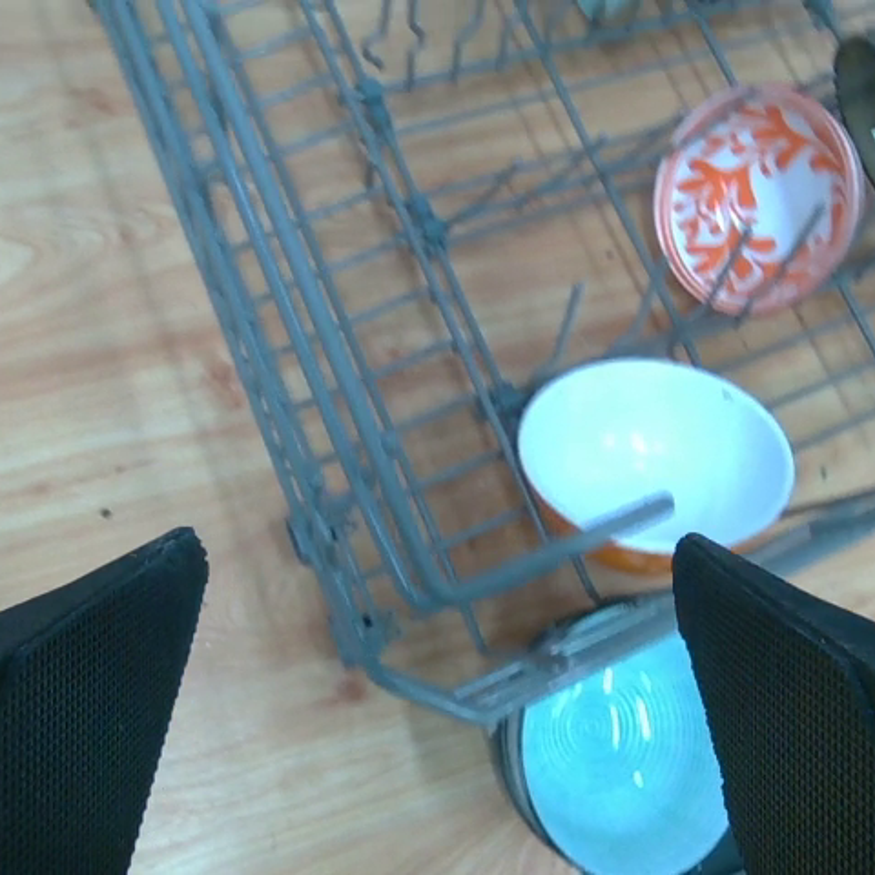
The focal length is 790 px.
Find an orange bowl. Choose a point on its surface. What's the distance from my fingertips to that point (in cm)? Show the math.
Where the fingertips would meet: at (434, 544), depth ≈ 14.9 cm
Orange bowl: at (761, 177), depth ≈ 42.2 cm
Ahead = object depth − fingertip depth = 42.2 − 14.9 = 27.3 cm
Right of the fingertips ≈ 17.5 cm
Down from the fingertips ≈ -16.3 cm
Distance = √(ahead² + right² + down²) = √(27.3² + 17.5² + (-16.3)²) = 36.3 cm
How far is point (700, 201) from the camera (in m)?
0.438
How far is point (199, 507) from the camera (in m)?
0.393
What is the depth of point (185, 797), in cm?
36.0
